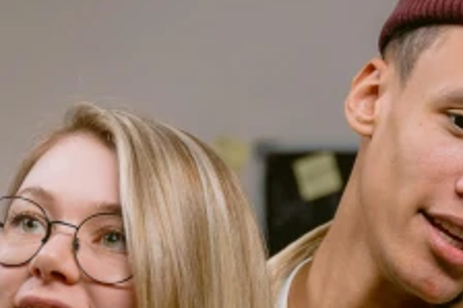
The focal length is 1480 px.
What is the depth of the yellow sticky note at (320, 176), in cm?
214.3
